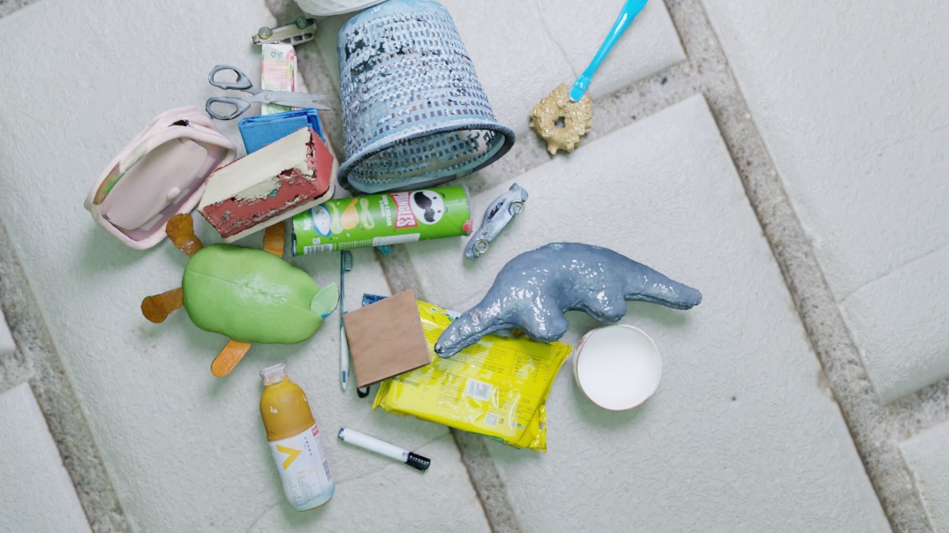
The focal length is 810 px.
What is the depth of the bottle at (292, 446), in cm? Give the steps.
Edge pixels: (269, 366), (316, 507)
Actual size parallel to the image plane ≈ 19.8 cm
Size in the image = √((316 - 269)² + (507 - 366)²) = 149 px
Depth = focal length · actual size / size in the image = 810 · 19.8 / 149 = 107.6 cm
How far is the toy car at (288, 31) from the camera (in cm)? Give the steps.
Edge pixels: (251, 42), (317, 26)
Actual size parallel to the image plane ≈ 9.1 cm
Size in the image = √((317 - 251)² + (42 - 26)²) = 68 px
Depth = focal length · actual size / size in the image = 810 · 9.1 / 68 = 108.4 cm
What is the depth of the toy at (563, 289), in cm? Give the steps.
Edge pixels: (434, 353), (698, 290)
Actual size parallel to the image plane ≈ 34.8 cm
Size in the image = √((698 - 434)² + (353 - 290)²) = 271 px
Depth = focal length · actual size / size in the image = 810 · 34.8 / 271 = 104.0 cm
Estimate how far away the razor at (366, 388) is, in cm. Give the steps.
Edge pixels: (375, 294), (358, 397)
Actual size parallel to the image plane ≈ 14.2 cm
Size in the image = √((375 - 358)² + (397 - 294)²) = 104 px
Depth = focal length · actual size / size in the image = 810 · 14.2 / 104 = 110.6 cm
